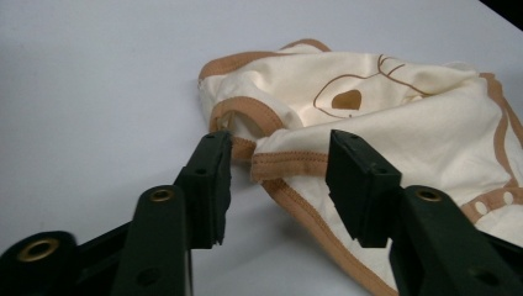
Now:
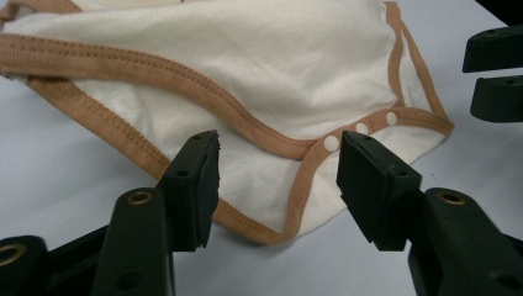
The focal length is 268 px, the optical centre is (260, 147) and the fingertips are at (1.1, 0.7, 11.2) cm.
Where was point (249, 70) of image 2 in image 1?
[401, 163]
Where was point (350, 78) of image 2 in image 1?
[466, 157]
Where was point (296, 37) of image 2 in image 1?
[438, 134]
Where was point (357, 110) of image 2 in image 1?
[474, 188]
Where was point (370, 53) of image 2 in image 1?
[481, 132]
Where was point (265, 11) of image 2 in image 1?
[420, 117]
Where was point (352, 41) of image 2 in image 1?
[473, 127]
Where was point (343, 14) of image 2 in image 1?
[471, 108]
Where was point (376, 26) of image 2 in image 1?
[489, 109]
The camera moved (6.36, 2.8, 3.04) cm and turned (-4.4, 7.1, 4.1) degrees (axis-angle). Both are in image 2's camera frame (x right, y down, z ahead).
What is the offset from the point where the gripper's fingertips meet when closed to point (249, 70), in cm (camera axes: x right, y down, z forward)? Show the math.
Same point in image 1: (401, 163)
Lens distortion: small
Without the rotation = (401, 163) rotated by (4.4, -7.1, -4.1) degrees = (361, 134)
Parallax in x = 361 - 249 = 112 px
Pixels from centre = 361 - 260 = 101 px
Depth = (focal length · move right - pixels from centre · move ahead) / parallax = (268 · 6.36 - 101 · 3.04) / 112 = (1704.48 - 307.04) / 112 = 1397.44 / 112 = 12.5 cm
Right of the camera = (x - centre x) · depth / focal length = (249 - 260) · 12.5 / 268 = -0.5 cm
Down from the camera = (y - centre y) · depth / focal length = (70 - 147) · 12.5 / 268 = -3.6 cm
From the fingertips = (right, down, depth) - fingertips = (-0.5, -3.6, 12.5) - (1.1, 0.7, 11.2) = (-1.6, -4.3, 1.3) cm
Is that point where the fingertips would close? no
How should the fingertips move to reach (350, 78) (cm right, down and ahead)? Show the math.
Same point in image 1: (466, 157)
Lens distortion: small
Without the rotation = (466, 157) rotated by (4.4, -7.1, -4.1) degrees = (417, 124)
Parallax in x = 417 - 350 = 67 px
Pixels from centre = 417 - 260 = 157 px
Depth = (focal length · move right - pixels from centre · move ahead) / parallax = (268 · 6.36 - 157 · 3.04) / 67 = (1704.48 - 477.28) / 67 = 1227.2 / 67 = 18.3 cm
Right of the camera = (x - centre x) · depth / focal length = (350 - 260) · 18.3 / 268 = 6.1 cm
Down from the camera = (y - centre y) · depth / focal length = (78 - 147) · 18.3 / 268 = -4.7 cm
From the fingertips = (right, down, depth) - fingertips = (6.1, -4.7, 18.3) - (1.1, 0.7, 11.2) = (5.0, -5.4, 7.1) cm
Is that point where the fingertips would close? no
